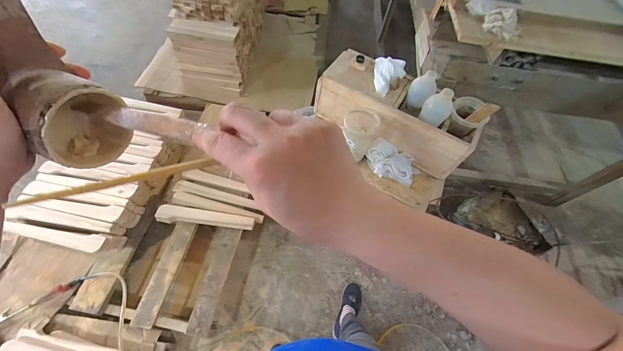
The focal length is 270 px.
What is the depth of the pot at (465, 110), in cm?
83.2
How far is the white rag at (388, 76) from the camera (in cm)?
86.8
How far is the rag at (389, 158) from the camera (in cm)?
91.3
